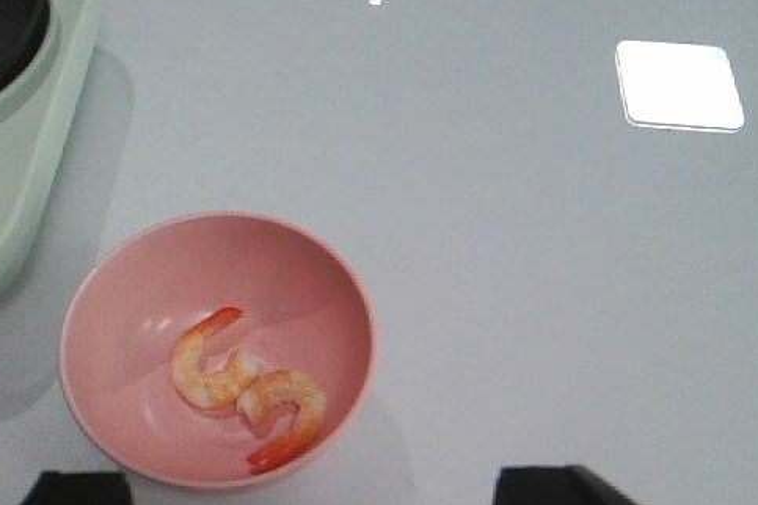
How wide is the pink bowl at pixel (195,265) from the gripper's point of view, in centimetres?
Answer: about 13.4 centimetres
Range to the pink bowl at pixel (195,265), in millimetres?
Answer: about 375 millimetres
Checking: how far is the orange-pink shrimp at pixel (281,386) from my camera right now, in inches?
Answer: about 14.6 inches
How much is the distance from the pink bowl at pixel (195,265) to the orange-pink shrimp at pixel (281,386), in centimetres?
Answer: about 7.2 centimetres
